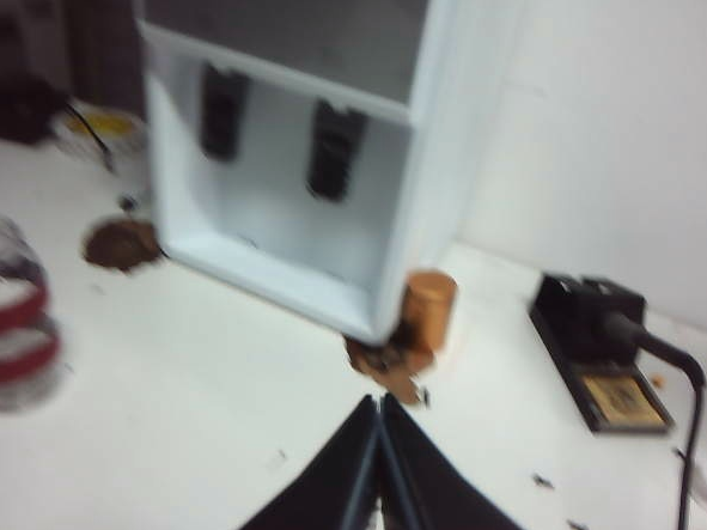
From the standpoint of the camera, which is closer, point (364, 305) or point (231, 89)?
point (231, 89)

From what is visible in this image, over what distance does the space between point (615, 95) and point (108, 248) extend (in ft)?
1.751

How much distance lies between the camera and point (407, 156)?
0.396 meters

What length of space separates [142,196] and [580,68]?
49.9cm

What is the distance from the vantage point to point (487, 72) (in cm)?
47.6

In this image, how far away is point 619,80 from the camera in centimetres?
53.3

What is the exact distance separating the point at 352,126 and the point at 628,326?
11.23 inches

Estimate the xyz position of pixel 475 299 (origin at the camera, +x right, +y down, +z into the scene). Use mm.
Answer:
(133, 38, 589)

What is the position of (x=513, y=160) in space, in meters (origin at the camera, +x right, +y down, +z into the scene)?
(0.181, -0.118, 0.611)

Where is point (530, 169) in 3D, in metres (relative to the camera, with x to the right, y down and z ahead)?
(0.199, -0.108, 0.608)

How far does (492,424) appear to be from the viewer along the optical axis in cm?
44.6

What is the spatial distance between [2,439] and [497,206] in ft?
1.721

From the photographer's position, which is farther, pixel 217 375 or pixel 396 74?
pixel 217 375

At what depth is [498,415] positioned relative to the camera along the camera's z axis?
0.454 m

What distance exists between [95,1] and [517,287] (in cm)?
222.1

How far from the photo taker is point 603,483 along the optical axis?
0.414 m

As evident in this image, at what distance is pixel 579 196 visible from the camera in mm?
601

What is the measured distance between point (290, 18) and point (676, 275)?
0.498 meters

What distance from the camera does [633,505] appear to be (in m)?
0.402

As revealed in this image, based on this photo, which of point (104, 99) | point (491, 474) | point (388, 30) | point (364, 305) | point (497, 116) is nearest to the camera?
point (388, 30)

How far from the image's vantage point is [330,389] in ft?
1.476

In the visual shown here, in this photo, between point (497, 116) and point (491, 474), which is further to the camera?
point (497, 116)

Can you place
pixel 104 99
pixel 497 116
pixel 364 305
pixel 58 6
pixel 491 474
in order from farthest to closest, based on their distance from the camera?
pixel 104 99 > pixel 58 6 > pixel 497 116 > pixel 364 305 > pixel 491 474
